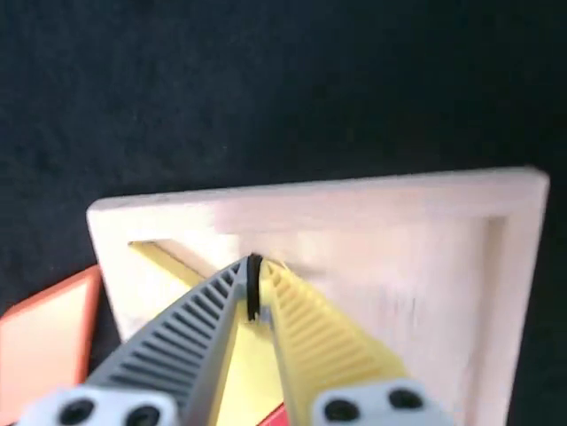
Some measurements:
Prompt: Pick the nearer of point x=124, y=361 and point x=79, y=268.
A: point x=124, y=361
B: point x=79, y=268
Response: A

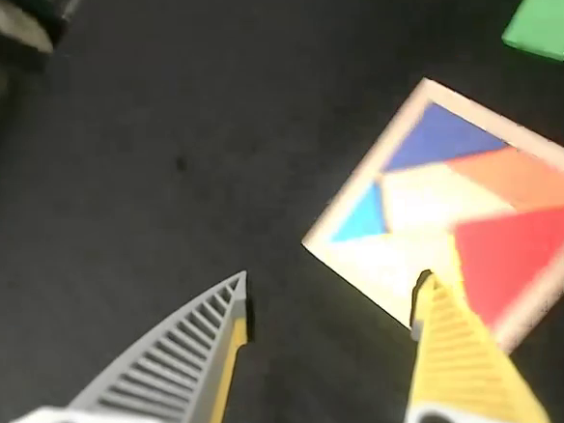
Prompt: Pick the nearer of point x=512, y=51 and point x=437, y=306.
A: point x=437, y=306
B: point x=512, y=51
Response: A

